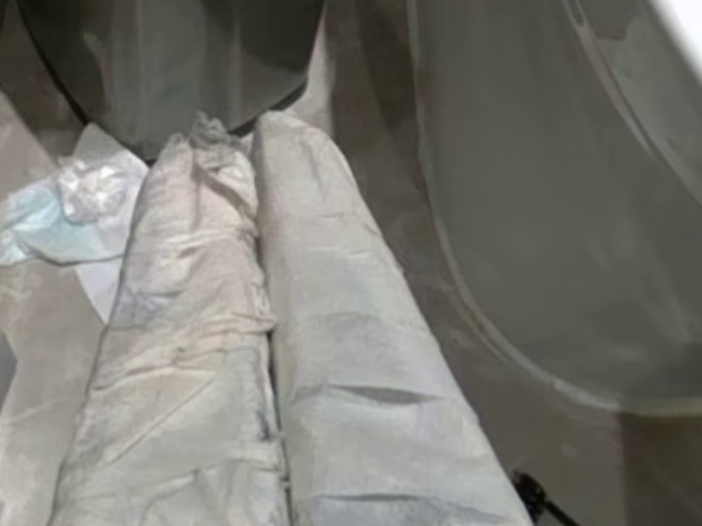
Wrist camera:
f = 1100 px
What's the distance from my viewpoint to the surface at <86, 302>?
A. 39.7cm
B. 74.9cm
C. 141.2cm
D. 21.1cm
B
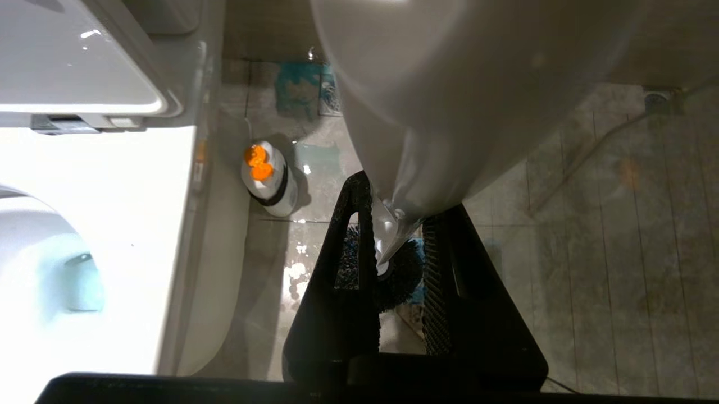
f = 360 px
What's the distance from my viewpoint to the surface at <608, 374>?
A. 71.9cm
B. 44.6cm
A
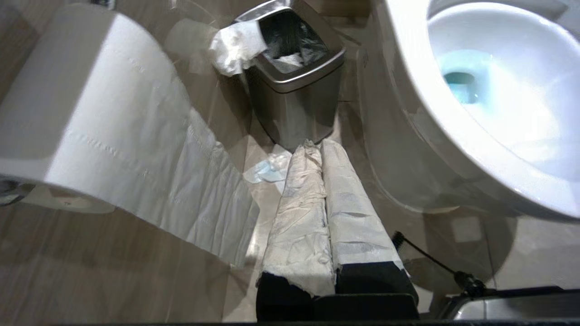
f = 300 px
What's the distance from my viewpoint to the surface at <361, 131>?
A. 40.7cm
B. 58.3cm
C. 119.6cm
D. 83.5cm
D
